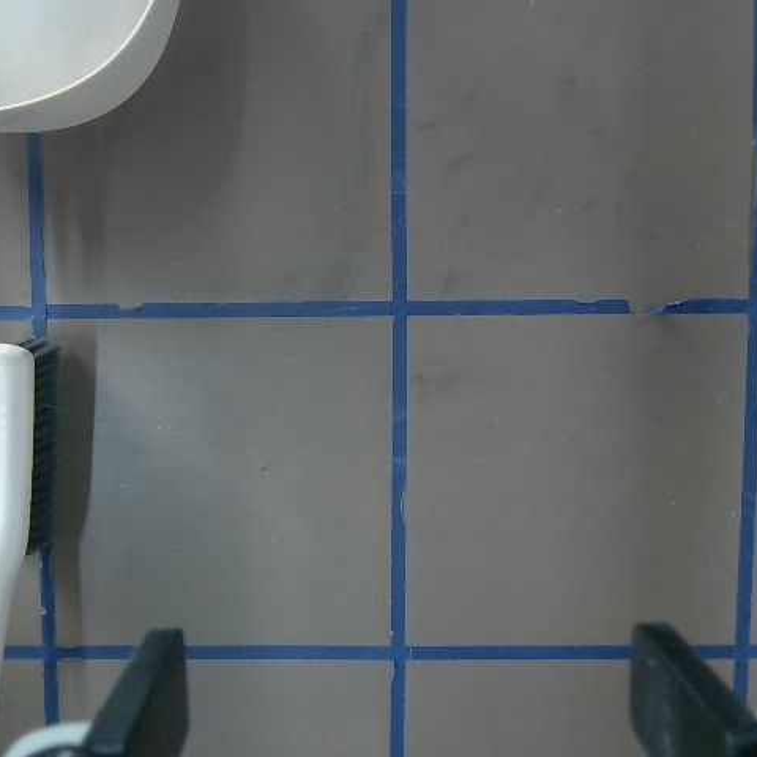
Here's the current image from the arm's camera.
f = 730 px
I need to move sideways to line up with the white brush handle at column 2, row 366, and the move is 22.3 centimeters to the left.
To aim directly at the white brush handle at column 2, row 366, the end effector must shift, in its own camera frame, up.
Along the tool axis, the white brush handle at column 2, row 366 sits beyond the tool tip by 28.6 centimeters.
